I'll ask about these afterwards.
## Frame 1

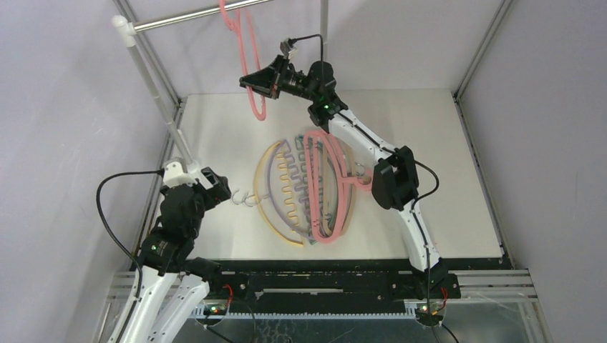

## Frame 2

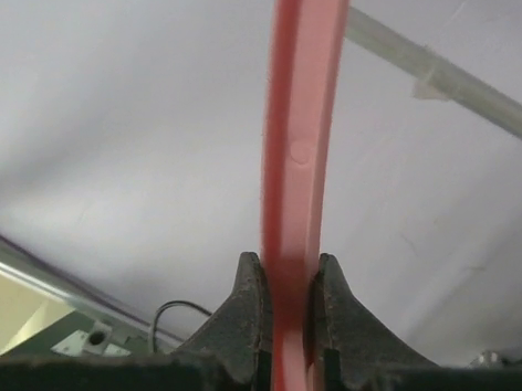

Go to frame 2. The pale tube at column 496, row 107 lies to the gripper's right.
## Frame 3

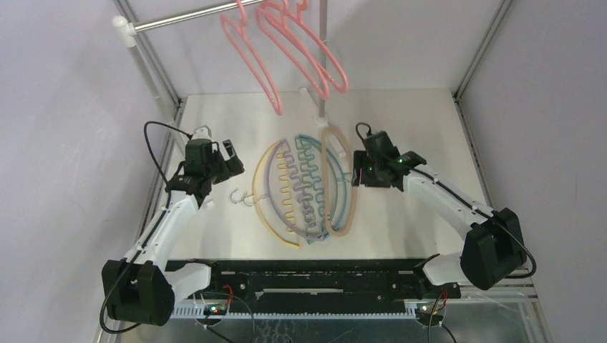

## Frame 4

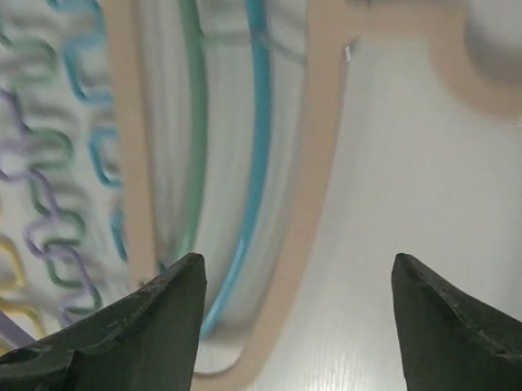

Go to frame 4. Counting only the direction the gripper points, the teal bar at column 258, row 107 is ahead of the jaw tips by 111 mm.
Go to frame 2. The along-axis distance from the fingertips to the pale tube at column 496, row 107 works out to 189 mm.
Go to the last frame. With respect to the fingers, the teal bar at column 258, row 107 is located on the left.
